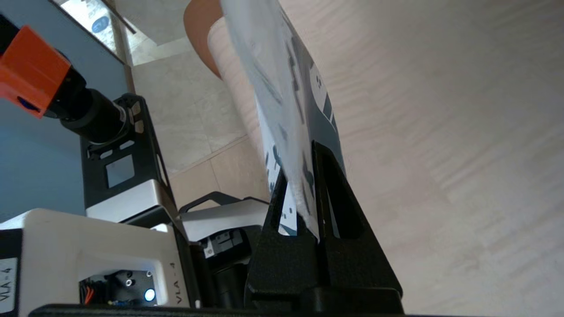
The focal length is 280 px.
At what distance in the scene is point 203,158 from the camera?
1246mm

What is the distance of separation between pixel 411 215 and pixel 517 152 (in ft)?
0.33

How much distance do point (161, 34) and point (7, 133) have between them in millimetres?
1135

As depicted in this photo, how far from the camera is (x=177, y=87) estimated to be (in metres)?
1.46

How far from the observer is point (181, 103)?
141.1 centimetres

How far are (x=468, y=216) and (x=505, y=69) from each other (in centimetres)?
14.5

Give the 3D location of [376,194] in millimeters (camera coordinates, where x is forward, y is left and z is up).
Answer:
(246, -80, -32)

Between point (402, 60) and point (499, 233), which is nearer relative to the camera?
point (499, 233)

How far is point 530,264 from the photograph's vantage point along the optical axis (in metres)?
0.20

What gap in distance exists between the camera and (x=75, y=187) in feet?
3.36

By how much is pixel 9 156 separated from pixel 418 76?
1.07 m

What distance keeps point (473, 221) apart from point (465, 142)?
0.07 metres

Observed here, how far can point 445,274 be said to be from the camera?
209 mm

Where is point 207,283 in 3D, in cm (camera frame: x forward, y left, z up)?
(51.0, 13.8, -22.7)

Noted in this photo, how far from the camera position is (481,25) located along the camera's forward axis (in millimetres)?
280

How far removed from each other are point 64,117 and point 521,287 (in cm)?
62.1

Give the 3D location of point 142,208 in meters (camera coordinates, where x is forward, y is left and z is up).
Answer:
(0.482, 0.242, -0.087)

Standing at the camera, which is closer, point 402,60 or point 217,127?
point 402,60

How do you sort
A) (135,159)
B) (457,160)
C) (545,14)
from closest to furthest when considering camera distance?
(457,160), (545,14), (135,159)

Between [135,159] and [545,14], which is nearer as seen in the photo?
[545,14]

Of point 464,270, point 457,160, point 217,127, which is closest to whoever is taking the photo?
point 464,270

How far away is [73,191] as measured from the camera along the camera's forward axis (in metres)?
1.03

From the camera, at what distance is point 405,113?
26.7cm
